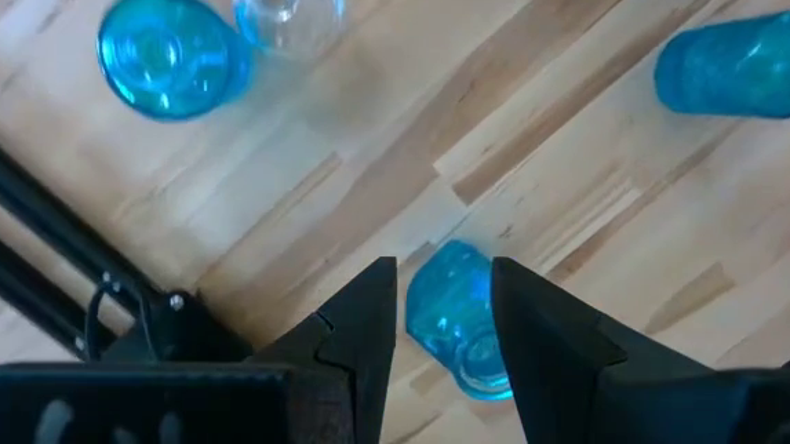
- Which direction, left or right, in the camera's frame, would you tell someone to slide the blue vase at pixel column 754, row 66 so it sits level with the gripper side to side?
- Left.
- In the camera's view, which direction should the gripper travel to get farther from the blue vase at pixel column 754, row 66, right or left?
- Left.
